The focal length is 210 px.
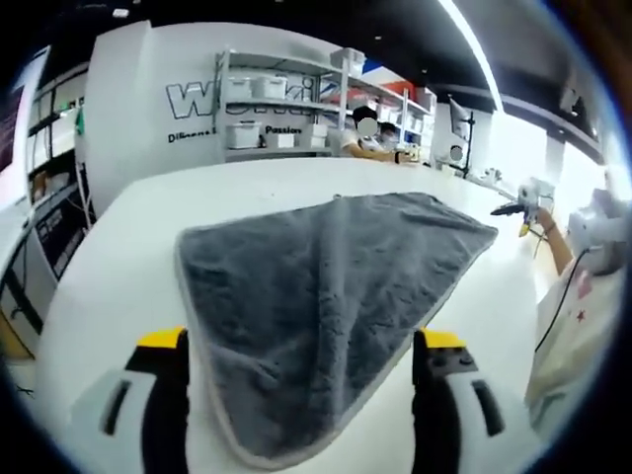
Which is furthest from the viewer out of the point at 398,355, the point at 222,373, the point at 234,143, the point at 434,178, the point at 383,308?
the point at 234,143

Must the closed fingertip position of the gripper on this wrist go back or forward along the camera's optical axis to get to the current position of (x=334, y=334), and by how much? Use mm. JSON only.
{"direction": "forward", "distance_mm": 36}

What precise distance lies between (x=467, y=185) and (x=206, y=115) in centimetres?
281.8

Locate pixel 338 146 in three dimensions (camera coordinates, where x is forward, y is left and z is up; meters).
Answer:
(1.771, -0.268, 0.833)

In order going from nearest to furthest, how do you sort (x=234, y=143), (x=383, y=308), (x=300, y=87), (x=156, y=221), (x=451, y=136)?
(x=383, y=308) < (x=156, y=221) < (x=234, y=143) < (x=300, y=87) < (x=451, y=136)

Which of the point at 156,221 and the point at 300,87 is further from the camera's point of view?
the point at 300,87

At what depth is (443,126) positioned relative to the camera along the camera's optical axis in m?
3.909

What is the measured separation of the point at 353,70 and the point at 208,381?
338.2 centimetres

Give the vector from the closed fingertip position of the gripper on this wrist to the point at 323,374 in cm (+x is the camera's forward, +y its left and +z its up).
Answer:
(0.3, -1.3, -5.0)

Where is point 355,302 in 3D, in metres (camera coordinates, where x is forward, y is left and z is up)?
(0.197, -0.046, -0.065)

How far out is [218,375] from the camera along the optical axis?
0.400ft

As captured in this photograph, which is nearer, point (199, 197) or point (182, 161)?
point (199, 197)

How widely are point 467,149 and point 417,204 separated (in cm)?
191.3

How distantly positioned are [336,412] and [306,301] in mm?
110

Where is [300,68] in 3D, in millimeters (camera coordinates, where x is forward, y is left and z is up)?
(2149, 114, 2304)

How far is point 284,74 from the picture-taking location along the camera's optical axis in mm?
2328

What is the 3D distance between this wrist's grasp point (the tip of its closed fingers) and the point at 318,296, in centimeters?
7.8

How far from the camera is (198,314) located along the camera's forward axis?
0.563 feet

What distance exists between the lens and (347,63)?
208.0 cm

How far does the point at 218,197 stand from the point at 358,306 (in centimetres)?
43.1

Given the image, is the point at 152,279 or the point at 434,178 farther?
the point at 434,178

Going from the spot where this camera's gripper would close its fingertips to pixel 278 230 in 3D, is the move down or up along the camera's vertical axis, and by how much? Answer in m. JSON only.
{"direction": "up", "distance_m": 0.061}

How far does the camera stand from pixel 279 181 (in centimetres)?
64.0

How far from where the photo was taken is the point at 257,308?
0.600 ft

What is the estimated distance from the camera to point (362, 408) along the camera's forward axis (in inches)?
4.41

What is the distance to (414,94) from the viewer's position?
3.637m

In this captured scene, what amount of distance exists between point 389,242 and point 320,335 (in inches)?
8.03
